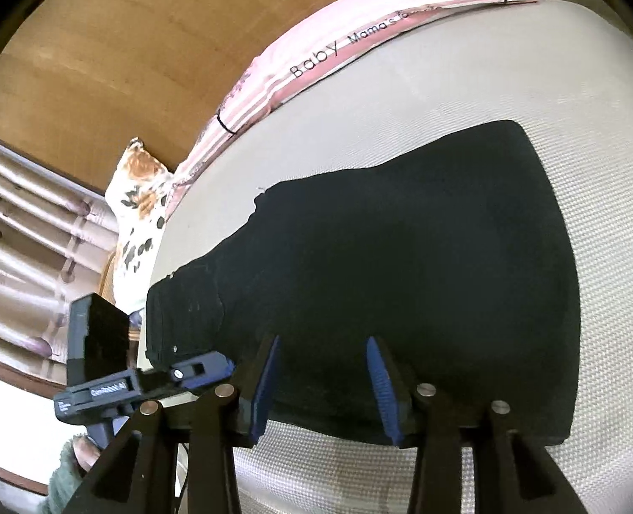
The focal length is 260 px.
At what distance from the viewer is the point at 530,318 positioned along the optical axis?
0.320 feet

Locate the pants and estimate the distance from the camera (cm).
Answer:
[409, 262], 15.6 cm

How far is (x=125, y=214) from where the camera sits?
0.845 meters

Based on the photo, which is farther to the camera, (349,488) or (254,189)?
(254,189)

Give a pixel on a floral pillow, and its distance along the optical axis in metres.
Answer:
(142, 198), 0.781 metres

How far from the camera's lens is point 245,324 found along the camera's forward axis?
24.5cm

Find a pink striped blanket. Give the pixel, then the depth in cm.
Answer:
[324, 59], 33.4 cm

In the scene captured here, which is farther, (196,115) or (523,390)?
(196,115)

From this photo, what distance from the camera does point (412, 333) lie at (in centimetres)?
14.0

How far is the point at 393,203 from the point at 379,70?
0.810 ft

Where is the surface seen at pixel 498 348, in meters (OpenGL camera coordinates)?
(0.093, -0.045, -0.104)

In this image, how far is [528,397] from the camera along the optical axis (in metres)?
0.082

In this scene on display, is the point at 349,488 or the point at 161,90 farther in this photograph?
the point at 161,90

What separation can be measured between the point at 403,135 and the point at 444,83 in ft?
0.291

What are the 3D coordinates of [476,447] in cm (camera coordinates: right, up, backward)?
(5.0, -5.9, -5.3)

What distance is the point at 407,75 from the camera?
24.6 cm

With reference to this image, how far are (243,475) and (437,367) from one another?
0.729ft

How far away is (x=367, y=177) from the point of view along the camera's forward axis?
20.4 cm

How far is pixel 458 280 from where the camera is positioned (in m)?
0.132

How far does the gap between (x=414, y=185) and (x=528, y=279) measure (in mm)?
101
